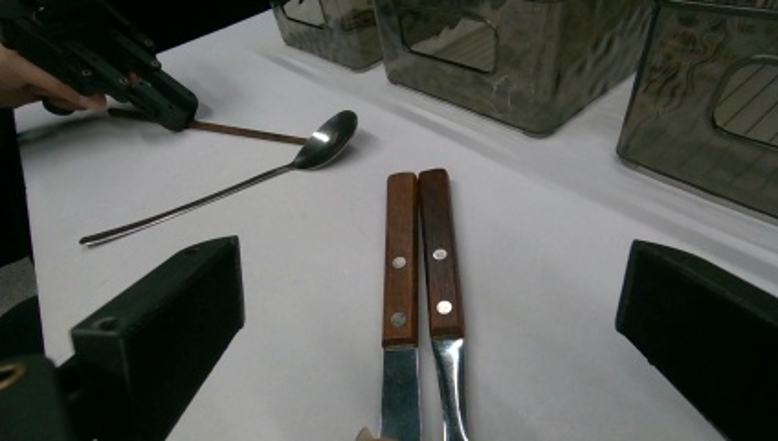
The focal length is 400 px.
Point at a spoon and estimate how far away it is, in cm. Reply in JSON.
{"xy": [322, 147], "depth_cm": 24.6}
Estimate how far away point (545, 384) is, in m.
0.135
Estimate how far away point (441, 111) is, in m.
0.273
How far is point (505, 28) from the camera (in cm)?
20.5
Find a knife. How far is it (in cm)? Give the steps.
Pixel: (444, 293)
Edges: (427, 306), (460, 304)
Span in pixels = √((460 - 427)² + (306 - 304)²) = 33 px
Physical span ≈ 1.3 cm
Depth = focal length × physical span / span in pixels = 400 × 1.3 / 33 = 15.8 cm
